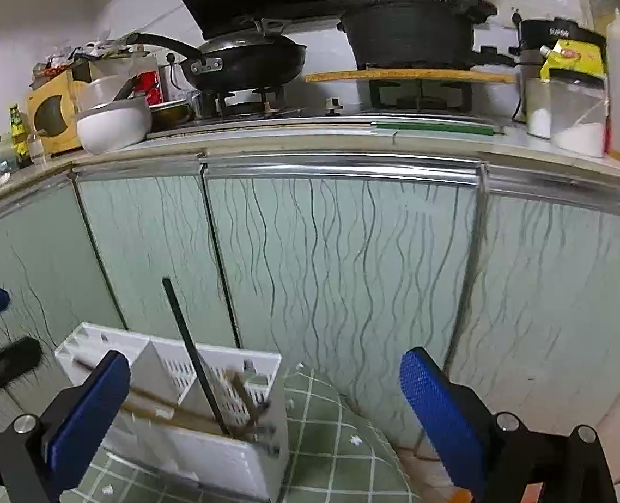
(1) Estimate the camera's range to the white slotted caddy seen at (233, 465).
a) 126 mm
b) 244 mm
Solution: b
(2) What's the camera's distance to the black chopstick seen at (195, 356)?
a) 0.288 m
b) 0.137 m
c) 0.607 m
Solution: a
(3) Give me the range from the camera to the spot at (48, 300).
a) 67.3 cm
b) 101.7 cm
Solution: a
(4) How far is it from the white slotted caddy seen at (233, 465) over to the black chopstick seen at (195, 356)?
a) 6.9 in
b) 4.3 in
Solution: b
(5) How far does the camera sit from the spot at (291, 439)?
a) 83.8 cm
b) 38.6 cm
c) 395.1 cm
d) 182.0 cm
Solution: b
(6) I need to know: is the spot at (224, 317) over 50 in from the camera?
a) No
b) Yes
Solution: a
